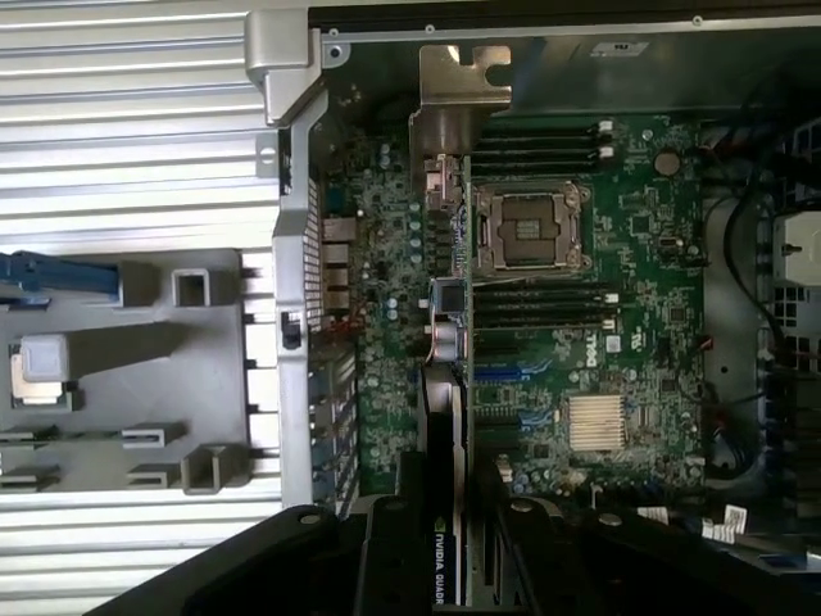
Question: Do you know how wide the CPU socket is in millimetres? A rough figure will do.
Answer: For the CPU socket, the width is 79 mm.

Question: Taking depth into account, what's the distance between the motherboard @ (557, 268) and the CPU socket @ (529, 223) in millimetres? A rough figure will do.
Answer: From the motherboard @ (557, 268) to the CPU socket @ (529, 223) it is 43 mm.

Question: How far off is the CPU socket from whoever took this picture in millimetres? A rough figure will do.
Answer: The CPU socket appears at a camera distance of 407 mm.

